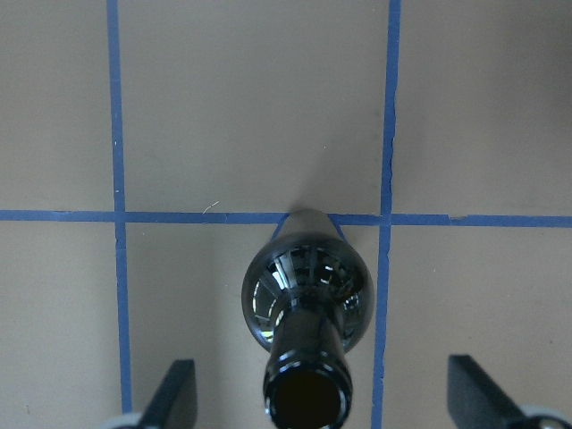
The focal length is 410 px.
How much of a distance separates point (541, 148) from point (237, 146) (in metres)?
0.264

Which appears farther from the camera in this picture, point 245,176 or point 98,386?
point 98,386

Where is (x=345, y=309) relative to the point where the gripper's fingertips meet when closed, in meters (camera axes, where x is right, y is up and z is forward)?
(0.016, 0.012, 0.045)

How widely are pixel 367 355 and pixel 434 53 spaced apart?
27.5 cm

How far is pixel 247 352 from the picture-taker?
15.39 inches

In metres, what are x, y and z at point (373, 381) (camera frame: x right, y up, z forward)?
(0.077, -0.159, 0.387)

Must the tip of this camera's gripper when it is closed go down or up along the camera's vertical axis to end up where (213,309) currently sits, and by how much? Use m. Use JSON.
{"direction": "down", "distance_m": 0.032}

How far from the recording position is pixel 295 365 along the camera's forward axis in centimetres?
12.8

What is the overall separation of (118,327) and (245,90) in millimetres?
253

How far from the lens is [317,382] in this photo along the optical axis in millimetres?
127

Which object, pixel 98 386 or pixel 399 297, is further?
pixel 98 386

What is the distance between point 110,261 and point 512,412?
0.360 m

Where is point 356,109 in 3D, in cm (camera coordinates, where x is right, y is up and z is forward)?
(5.7, 8.9, 36.0)

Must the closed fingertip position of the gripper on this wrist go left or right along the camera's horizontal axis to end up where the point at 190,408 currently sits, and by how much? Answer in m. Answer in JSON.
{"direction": "left", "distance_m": 0.044}

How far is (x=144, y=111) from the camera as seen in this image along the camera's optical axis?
14.57 inches

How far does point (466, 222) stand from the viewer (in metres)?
0.365

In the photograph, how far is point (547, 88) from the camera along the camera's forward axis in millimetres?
349

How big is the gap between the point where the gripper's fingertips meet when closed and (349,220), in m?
0.221

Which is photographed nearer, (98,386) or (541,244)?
(541,244)

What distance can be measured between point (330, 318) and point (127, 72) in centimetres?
30.5

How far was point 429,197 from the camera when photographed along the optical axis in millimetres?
365

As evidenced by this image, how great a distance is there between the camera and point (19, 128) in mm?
378

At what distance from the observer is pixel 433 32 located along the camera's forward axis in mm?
349

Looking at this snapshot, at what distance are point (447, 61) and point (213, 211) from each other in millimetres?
242

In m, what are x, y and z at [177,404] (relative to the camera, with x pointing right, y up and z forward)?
(-0.034, -0.057, 0.122)
